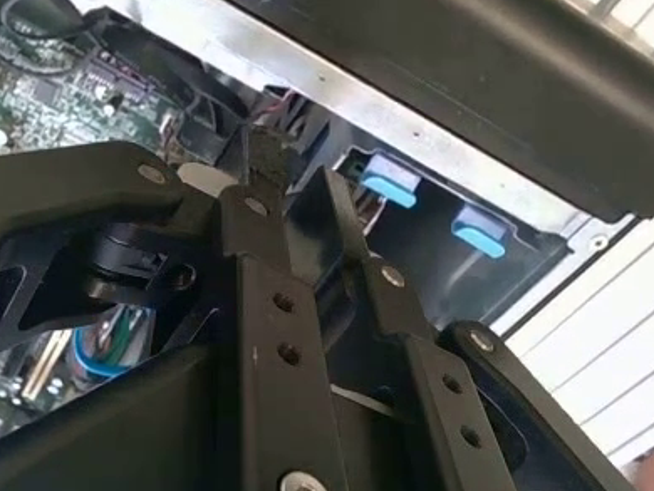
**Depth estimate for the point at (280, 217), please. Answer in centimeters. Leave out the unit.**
12.4

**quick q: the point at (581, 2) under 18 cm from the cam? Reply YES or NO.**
NO

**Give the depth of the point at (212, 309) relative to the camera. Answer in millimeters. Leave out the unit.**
97

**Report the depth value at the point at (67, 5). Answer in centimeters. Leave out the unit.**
29.7

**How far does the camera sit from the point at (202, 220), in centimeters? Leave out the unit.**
11.3

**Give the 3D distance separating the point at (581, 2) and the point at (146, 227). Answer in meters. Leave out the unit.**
0.287

